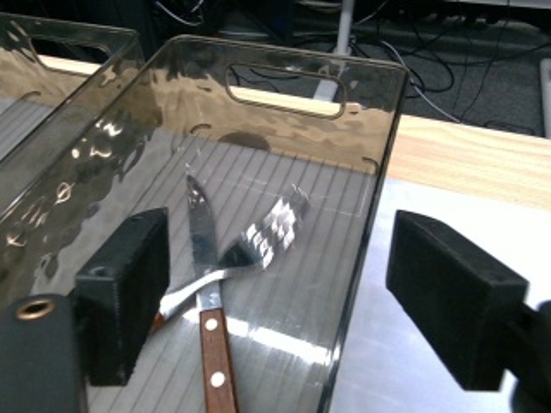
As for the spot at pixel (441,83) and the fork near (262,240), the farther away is the spot at pixel (441,83).
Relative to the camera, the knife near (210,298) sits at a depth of 20.9 centimeters.
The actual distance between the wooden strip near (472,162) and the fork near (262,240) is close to 17.6 centimeters.
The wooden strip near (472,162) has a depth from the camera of 29.6 centimeters.
